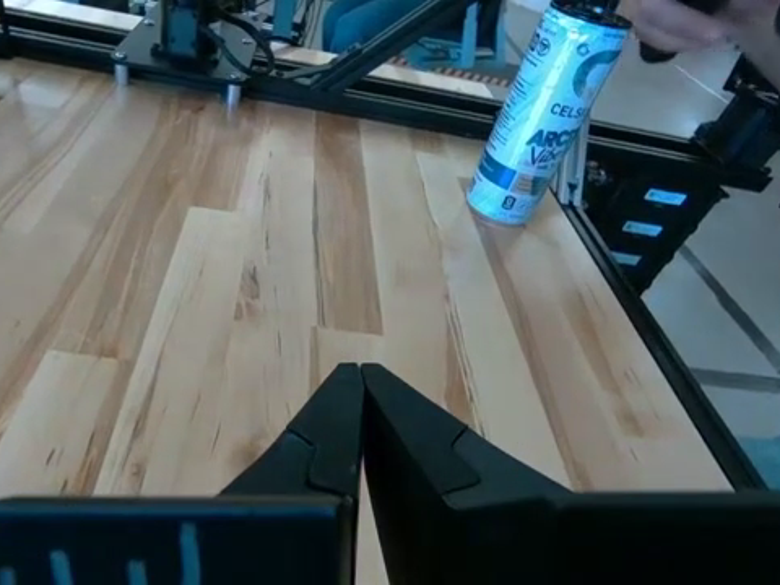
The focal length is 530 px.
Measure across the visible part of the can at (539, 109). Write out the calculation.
Actual span: about 5.5 cm
Endpoints: (509, 94), (579, 129)
Span in pixels = sqrt((579 - 509)^2 + (129 - 94)^2) = 78 px
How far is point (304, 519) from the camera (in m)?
0.035
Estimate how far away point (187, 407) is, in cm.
25.2
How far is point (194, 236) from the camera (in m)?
0.349
